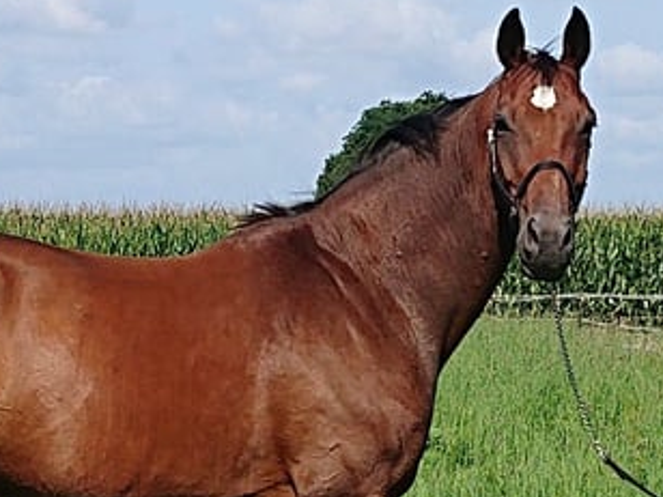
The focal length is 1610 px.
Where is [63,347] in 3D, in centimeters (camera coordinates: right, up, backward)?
(-89, -33, -532)

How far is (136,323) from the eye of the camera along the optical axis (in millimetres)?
5451

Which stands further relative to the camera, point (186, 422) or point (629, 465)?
point (629, 465)

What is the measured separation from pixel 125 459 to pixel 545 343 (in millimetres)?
21263

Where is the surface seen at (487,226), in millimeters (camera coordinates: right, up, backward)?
(556, 73, -5937)

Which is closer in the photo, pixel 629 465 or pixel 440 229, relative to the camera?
pixel 440 229

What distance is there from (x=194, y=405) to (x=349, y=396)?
55 centimetres

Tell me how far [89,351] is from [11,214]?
41.7m

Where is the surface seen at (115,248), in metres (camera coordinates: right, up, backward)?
(-5.54, 0.02, -41.26)

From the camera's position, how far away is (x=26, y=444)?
17.3ft

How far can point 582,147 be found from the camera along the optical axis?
5.61 m

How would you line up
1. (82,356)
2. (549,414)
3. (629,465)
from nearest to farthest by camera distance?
(82,356), (629,465), (549,414)

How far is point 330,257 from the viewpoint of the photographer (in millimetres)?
5904

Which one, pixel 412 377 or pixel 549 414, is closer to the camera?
pixel 412 377

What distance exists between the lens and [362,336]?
574 centimetres

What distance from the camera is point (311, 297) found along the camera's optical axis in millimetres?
5757

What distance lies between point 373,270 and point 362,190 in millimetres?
316

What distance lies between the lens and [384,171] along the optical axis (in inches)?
237

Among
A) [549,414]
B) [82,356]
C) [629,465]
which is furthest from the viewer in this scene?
[549,414]

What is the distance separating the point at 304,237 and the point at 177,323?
0.68 m

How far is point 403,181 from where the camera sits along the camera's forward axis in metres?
5.99

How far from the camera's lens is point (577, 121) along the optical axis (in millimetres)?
5576

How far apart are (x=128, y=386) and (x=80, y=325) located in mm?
259
